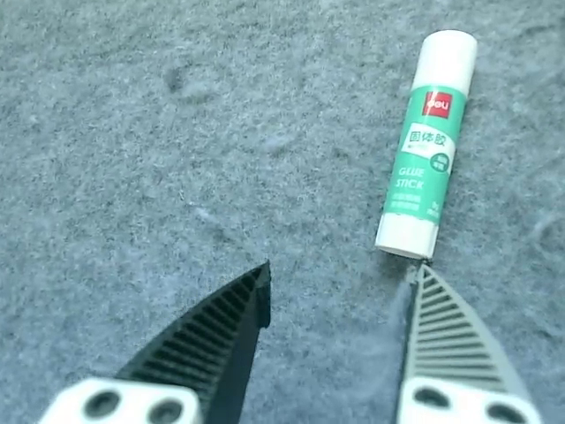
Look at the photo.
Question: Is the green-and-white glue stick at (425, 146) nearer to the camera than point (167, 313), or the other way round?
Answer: The green-and-white glue stick at (425, 146)

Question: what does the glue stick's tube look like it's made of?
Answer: plastic

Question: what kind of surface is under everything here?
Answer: it's a fuzzy, mottled blue-grey surface that looks like felt or carpet.

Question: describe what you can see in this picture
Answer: a glue stick with a green label and white ends lies on a fuzzy blue-grey surface, towards the upper right. two ridged, pointed gripper fingers reach in from the bottom, one dark and one lighter grey. the glue stick's lower end is close to the tip of the right finger.

